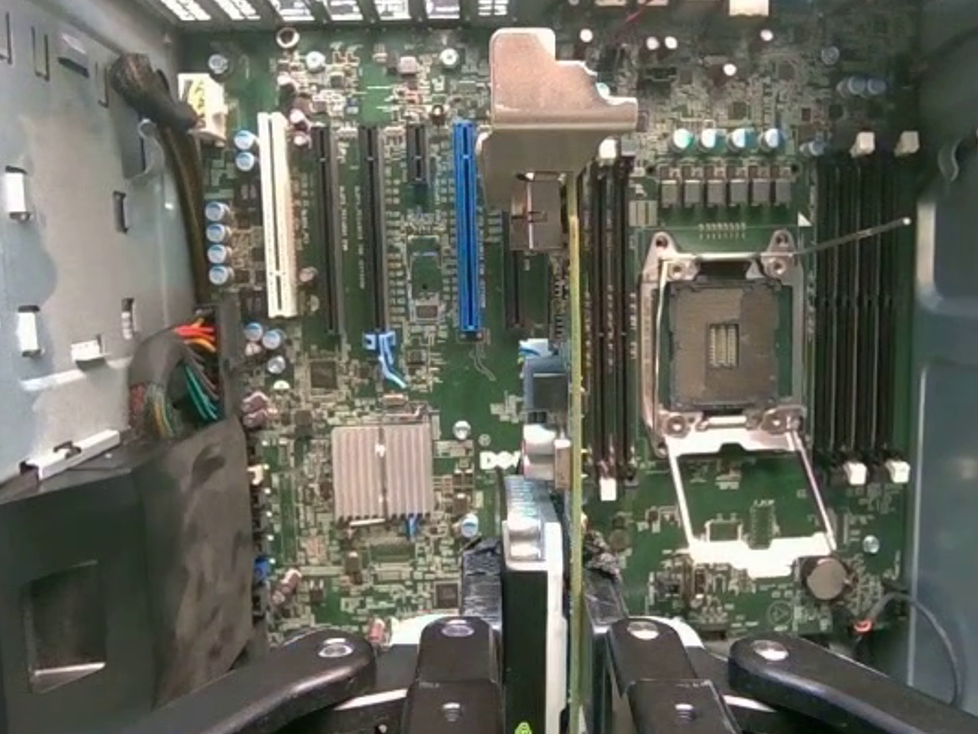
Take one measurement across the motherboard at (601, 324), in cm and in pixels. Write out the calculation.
True span ≈ 30.5 cm
Opposite edges: (246, 363), (908, 291)
Span in pixels = √((908 − 246)² + (363 − 291)²) = 666 px
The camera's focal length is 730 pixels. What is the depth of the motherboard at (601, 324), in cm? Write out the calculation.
Depth = focal length × true span ÷ span in pixels = 730 × 30.5 ÷ 666 = 33.4 cm
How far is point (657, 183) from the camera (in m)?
0.33
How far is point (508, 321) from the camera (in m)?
0.33
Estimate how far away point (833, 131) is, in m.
0.33
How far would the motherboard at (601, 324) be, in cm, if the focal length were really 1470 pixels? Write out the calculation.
Depth = focal length × true span ÷ span in pixels = 1470 × 30.5 ÷ 666 = 67.3 cm
